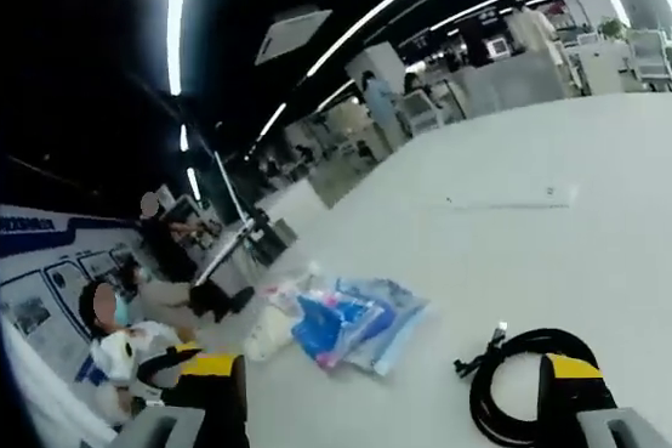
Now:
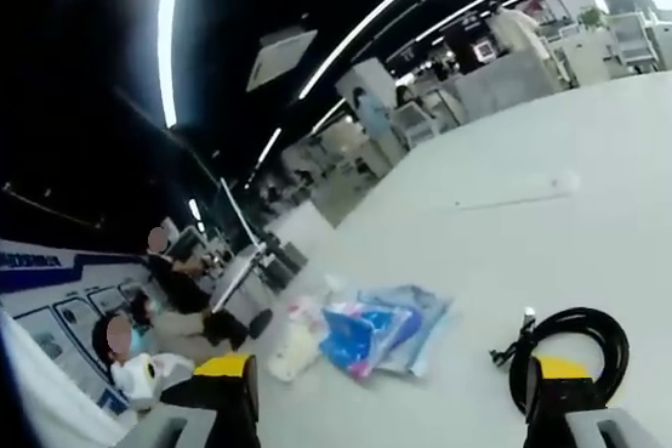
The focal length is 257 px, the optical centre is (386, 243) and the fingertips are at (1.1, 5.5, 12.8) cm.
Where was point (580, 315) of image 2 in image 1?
[546, 336]
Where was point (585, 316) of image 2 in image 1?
[551, 338]
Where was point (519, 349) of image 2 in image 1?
[484, 362]
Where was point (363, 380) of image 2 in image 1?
[330, 370]
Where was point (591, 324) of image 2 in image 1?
[556, 346]
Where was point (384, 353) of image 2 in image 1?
[352, 347]
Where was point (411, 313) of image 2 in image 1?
[384, 310]
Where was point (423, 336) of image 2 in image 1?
[392, 335]
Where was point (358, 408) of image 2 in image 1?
[325, 397]
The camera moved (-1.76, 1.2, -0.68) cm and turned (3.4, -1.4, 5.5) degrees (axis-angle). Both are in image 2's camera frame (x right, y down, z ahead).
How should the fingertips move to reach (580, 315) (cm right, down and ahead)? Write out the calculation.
Match in image 1: (546, 336)
Lens distortion: too large to triangulate
Depth ≈ 17.8 cm
Right of the camera ≈ 17.6 cm
Down from the camera ≈ 6.5 cm
Offset = (right, down, depth) − fingertips = (17.6, 6.5, 17.8) − (1.1, 5.5, 12.8) = (16.5, 1.0, 5.0) cm
Is that point where the fingertips would close? no
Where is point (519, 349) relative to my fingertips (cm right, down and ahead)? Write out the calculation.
Match in image 1: (484, 362)
Lens distortion: too large to triangulate
Depth ≈ 19.2 cm
Right of the camera ≈ 11.8 cm
Down from the camera ≈ 9.3 cm
Offset = (right, down, depth) − fingertips = (11.8, 9.3, 19.2) − (1.1, 5.5, 12.8) = (10.7, 3.8, 6.4) cm
Is that point where the fingertips would close? no
